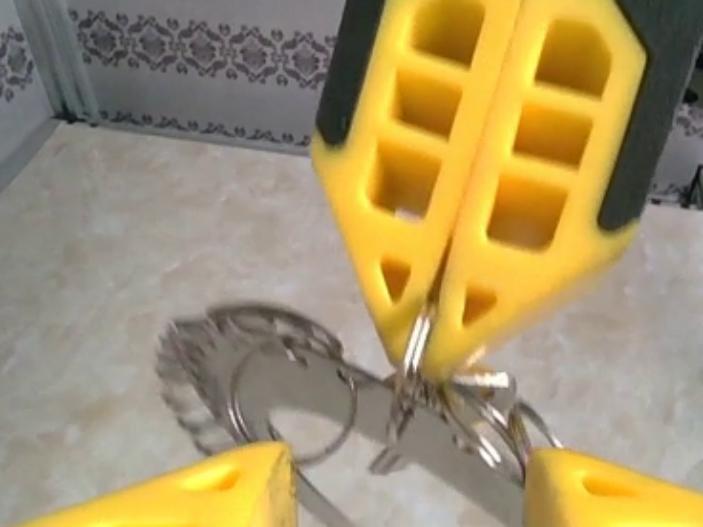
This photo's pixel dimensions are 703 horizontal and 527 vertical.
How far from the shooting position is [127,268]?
27.60 inches

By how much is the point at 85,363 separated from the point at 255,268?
162mm

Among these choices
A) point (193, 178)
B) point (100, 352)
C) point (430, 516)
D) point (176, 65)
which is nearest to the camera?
point (430, 516)

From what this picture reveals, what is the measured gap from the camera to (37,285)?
69.0 cm

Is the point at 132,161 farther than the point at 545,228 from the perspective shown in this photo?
Yes

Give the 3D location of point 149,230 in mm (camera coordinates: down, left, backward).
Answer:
(-33, 192, -736)

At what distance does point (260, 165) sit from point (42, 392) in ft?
1.029

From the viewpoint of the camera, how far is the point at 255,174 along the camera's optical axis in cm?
78.9

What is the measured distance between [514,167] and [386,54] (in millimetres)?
26

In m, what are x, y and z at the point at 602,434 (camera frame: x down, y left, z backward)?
(0.127, -0.188, -0.558)

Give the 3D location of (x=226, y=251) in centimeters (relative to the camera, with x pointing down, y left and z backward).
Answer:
(-1.2, 11.5, -71.2)

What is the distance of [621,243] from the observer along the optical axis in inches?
4.18

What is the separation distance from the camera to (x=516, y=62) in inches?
4.22

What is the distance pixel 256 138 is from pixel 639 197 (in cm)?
82.2

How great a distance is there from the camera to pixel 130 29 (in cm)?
83.8

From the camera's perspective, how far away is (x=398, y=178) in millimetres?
123

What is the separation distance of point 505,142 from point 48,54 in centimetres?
86.6

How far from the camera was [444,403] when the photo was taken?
0.389 ft

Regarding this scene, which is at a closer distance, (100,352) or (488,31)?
(488,31)

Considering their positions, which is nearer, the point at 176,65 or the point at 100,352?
the point at 100,352

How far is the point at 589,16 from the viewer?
10.4 centimetres

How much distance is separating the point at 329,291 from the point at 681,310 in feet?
1.004

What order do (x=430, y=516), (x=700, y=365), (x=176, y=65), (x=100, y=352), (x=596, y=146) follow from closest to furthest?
(x=596, y=146), (x=430, y=516), (x=700, y=365), (x=100, y=352), (x=176, y=65)
